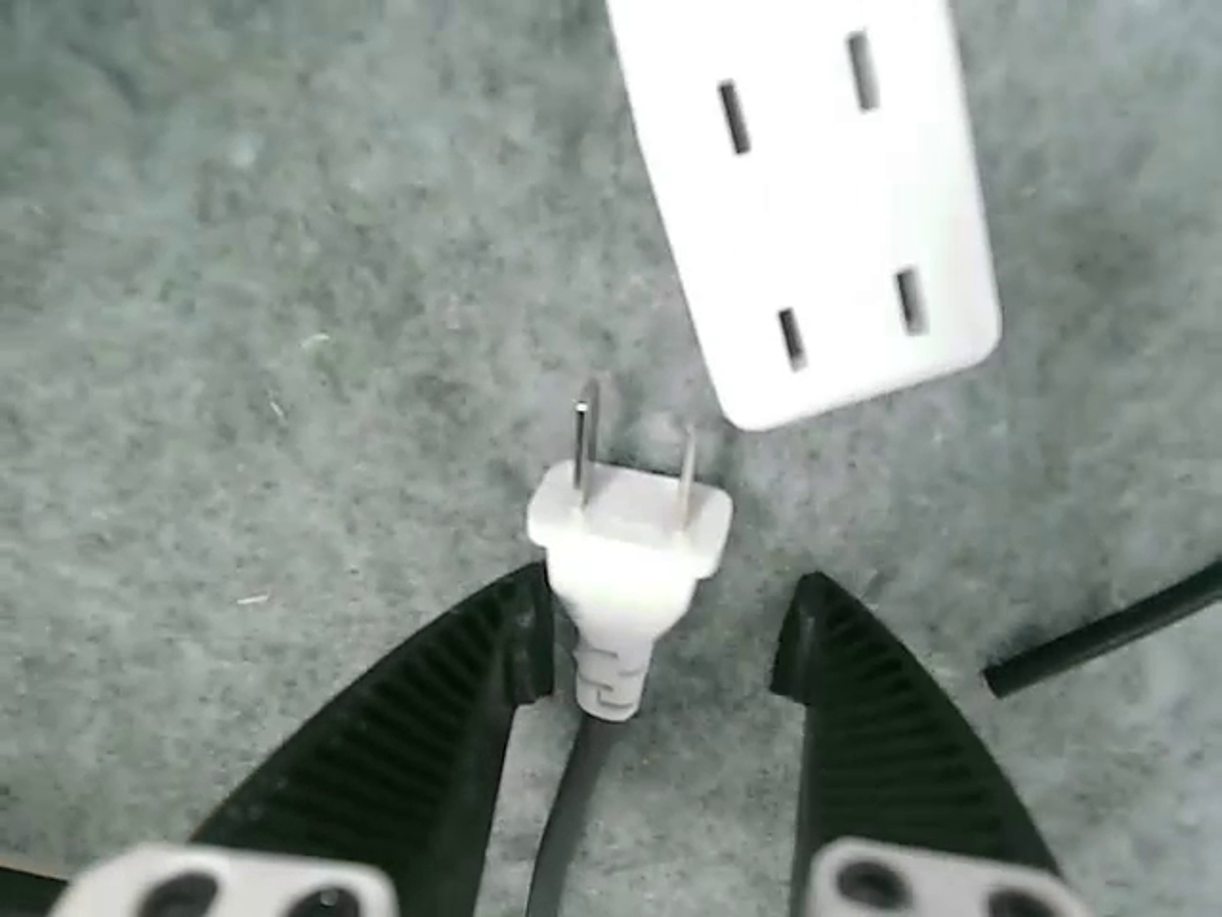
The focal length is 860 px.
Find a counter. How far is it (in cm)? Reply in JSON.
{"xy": [230, 289], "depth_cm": 10.4}
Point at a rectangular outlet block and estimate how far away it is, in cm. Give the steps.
Location: (810, 191)
Endpoints: (664, 220), (972, 148)
Apparent span = sqrt((972 - 664)^2 + (220 - 148)^2) = 316 px
Physical span: about 3.0 cm
Depth = focal length * physical span / apparent span = 860 * 3.0 / 316 = 8.2 cm
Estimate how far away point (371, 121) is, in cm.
9.7
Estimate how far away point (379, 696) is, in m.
0.095
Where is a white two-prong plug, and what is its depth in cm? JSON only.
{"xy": [629, 535], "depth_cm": 10.6}
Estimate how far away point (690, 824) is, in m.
0.143
